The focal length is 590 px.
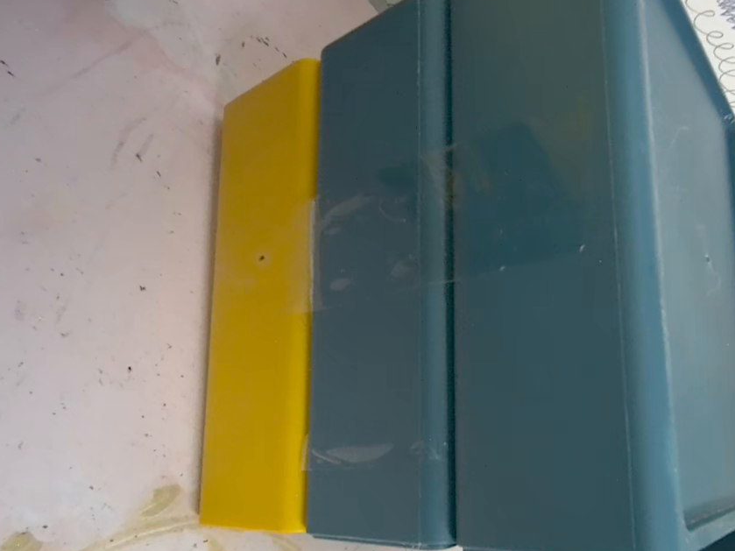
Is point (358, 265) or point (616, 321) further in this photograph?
point (358, 265)

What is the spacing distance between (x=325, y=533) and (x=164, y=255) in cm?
15.3

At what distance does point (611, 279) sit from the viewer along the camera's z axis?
164 mm

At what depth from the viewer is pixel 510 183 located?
0.199 meters

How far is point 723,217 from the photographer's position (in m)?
0.273

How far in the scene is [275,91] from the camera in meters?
0.302

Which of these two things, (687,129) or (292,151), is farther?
(292,151)

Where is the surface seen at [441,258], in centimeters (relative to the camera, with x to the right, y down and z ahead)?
(2.8, -0.5, 21.4)

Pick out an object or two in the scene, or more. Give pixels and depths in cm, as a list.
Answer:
- cabinet [530, 268]: 18.6 cm

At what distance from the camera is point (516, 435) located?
0.177 meters

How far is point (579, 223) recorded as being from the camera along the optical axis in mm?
176

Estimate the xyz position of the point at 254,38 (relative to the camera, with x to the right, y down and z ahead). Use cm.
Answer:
(-6.0, -12.6, 37.8)

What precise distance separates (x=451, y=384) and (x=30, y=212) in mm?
187

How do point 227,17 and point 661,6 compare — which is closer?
point 661,6

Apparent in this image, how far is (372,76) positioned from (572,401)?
0.510 ft

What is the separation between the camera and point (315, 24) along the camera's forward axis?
0.419 metres

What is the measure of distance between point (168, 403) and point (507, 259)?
18.3 centimetres

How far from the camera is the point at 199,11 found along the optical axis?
1.162ft
